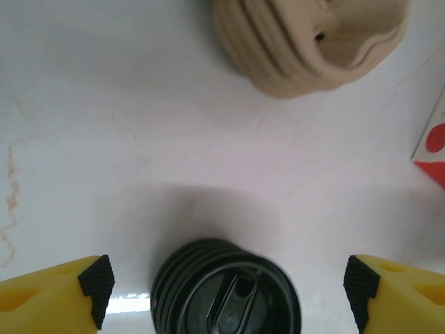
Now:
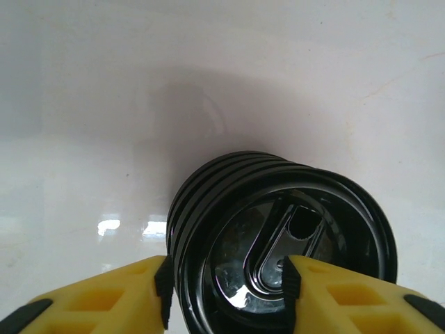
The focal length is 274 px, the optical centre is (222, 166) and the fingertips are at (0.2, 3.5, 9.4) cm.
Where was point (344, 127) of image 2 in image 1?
[273, 216]
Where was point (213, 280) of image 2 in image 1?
[186, 331]
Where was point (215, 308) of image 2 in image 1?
out of view
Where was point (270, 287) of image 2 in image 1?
[224, 332]
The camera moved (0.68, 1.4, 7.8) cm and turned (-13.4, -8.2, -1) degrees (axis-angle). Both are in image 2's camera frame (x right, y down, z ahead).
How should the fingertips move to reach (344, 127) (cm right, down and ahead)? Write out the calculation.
Same point in image 1: (273, 216)
Lens distortion: small
With the camera's turn undone = (273, 216) rotated by (13.4, 8.2, 1) degrees = (314, 153)
Shift in x = 314 - 344 = -30 px
Pixels from centre = 314 - 222 = 92 px
Depth = (focal length * move right - pixels from centre * move ahead) / shift = (274 * 0.68 - 92 * 7.8) / (-30) = (186.32 - 717.6) / (-30) = -531.28 / (-30) = 17.7 cm
Right of the camera = (x - centre x) * depth / focal length = (344 - 222) * 17.7 / 274 = 7.9 cm
Down from the camera = (y - centre y) * depth / focal length = (127 - 166) * 17.7 / 274 = -2.5 cm
Offset = (right, down, depth) - fingertips = (7.9, -2.5, 17.7) - (0.2, 3.5, 9.4) = (7.7, -6.0, 8.3) cm
If I closed now, would that point be between the fingertips? no
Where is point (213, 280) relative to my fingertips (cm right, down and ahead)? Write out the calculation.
Same point in image 1: (186, 331)
Lens distortion: small, but the shift is too small to rely on once the turn is undone
Estimated depth: about 11.1 cm
Right of the camera = (x - centre x) * depth / focal length = (213 - 222) * 11.1 / 274 = -0.4 cm
Down from the camera = (y - centre y) * depth / focal length = (280 - 166) * 11.1 / 274 = 4.6 cm
Offset = (right, down, depth) - fingertips = (-0.4, 4.6, 11.1) - (0.2, 3.5, 9.4) = (-0.6, 1.1, 1.7) cm
If I closed now, would that point be between the fingertips? maybe
